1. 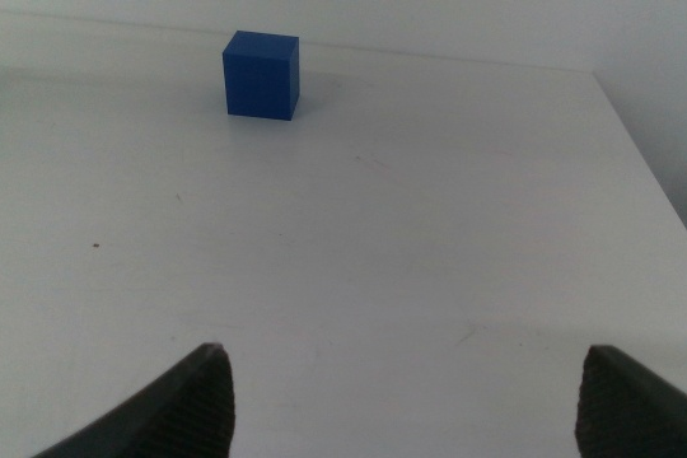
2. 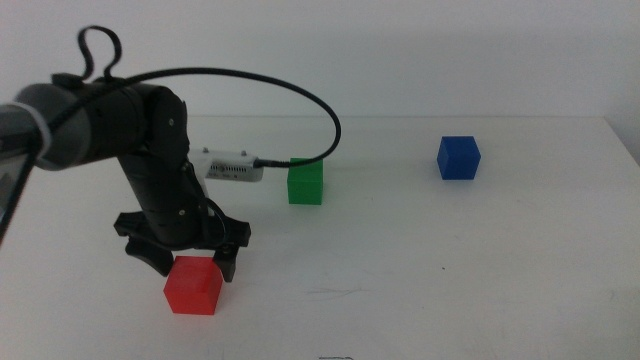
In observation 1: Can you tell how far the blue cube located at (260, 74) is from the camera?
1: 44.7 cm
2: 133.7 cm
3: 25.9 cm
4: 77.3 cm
1

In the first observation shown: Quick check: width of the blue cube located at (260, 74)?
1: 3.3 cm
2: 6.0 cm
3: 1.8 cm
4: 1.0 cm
2

